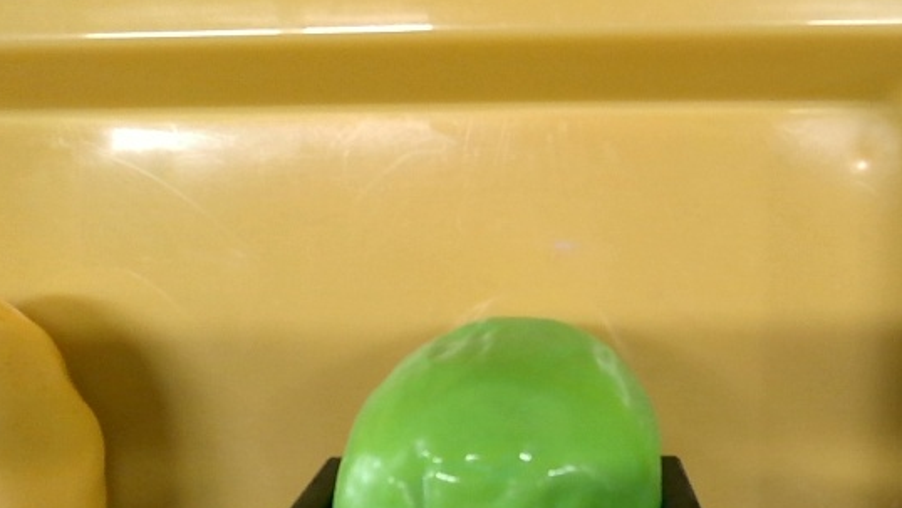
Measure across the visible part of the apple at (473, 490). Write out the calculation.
True span ≈ 6.2 cm
Opposite edges: (336, 490), (661, 490)
Span in the image = 661 - 336 = 325 px
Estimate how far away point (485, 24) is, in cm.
15.5
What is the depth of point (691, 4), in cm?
15.2
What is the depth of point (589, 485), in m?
0.116
